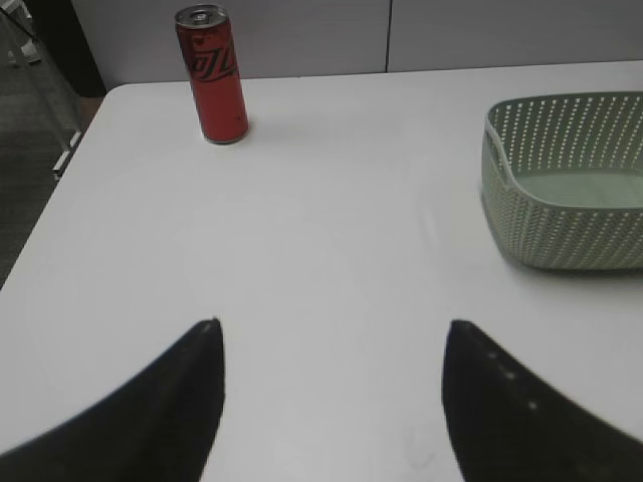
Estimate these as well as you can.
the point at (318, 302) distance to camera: 424 millimeters
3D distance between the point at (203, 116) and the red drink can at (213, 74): 59 millimeters
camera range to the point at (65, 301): 421 millimeters
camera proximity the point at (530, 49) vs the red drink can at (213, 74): the red drink can at (213, 74)
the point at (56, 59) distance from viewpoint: 645 millimeters
